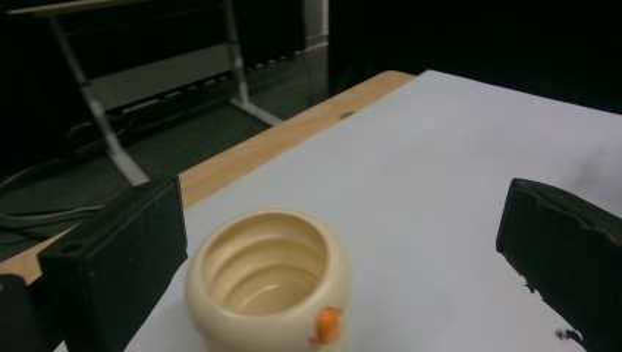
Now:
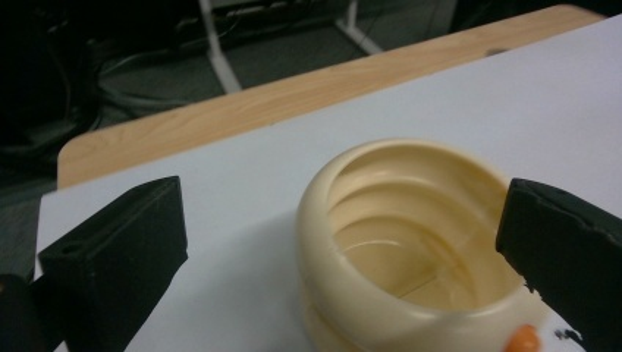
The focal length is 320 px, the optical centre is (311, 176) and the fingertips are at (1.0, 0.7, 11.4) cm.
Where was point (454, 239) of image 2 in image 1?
[314, 269]
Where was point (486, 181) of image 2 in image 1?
[311, 225]
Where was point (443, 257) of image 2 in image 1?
[314, 283]
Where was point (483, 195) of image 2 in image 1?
[313, 236]
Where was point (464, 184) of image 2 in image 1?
[303, 230]
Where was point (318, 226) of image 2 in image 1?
[200, 299]
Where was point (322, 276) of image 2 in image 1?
[211, 327]
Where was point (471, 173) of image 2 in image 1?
[303, 224]
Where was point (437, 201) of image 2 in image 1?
[294, 246]
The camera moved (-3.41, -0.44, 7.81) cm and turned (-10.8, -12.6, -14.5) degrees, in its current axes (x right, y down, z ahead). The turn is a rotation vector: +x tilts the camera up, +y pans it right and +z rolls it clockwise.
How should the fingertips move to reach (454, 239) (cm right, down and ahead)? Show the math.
In image 1: (314, 269)
Lens distortion: small
Without the rotation = (314, 269) rotated by (10.8, 12.6, 14.5) degrees = (368, 214)
Disparity in x = 368 - 454 = -86 px
Pixels from centre = 368 - 311 = 57 px
Depth = (focal length * move right - pixels from centre * move ahead) / disparity = (320 * (-3.41) - 57 * 7.81) / (-86) = (-1091.2 - 445.17) / (-86) = -1536.37 / (-86) = 17.9 cm
Right of the camera = (x - centre x) * depth / focal length = (454 - 311) * 17.9 / 320 = 8.0 cm
Down from the camera = (y - centre y) * depth / focal length = (239 - 176) * 17.9 / 320 = 3.5 cm
From the fingertips = (right, down, depth) - fingertips = (8.0, 3.5, 17.9) - (1.0, 0.7, 11.4) = (7.0, 2.8, 6.5) cm
Would closing now pinch that exact spot? no
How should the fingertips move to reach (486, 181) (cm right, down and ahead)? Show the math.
In image 1: (311, 225)
Lens distortion: small
Without the rotation = (311, 225) rotated by (10.8, 12.6, 14.5) degrees = (377, 173)
Disparity in x = 377 - 486 = -109 px
Pixels from centre = 377 - 311 = 66 px
Depth = (focal length * move right - pixels from centre * move ahead) / disparity = (320 * (-3.41) - 66 * 7.81) / (-109) = (-1091.2 - 515.46) / (-109) = -1606.66 / (-109) = 14.7 cm
Right of the camera = (x - centre x) * depth / focal length = (486 - 311) * 14.7 / 320 = 8.0 cm
Down from the camera = (y - centre y) * depth / focal length = (181 - 176) * 14.7 / 320 = 0.2 cm
From the fingertips = (right, down, depth) - fingertips = (8.0, 0.2, 14.7) - (1.0, 0.7, 11.4) = (7.0, -0.5, 3.3) cm
Would closing now pinch that exact spot? no
